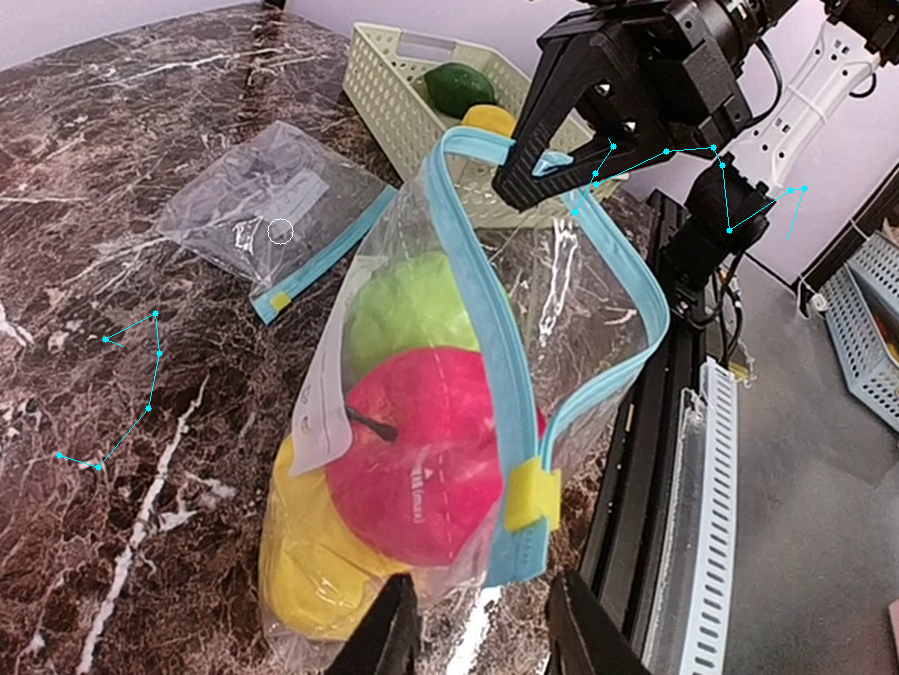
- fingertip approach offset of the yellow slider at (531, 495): 1.5 cm
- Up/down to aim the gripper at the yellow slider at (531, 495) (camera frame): up
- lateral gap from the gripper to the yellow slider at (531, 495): right 0.9 cm
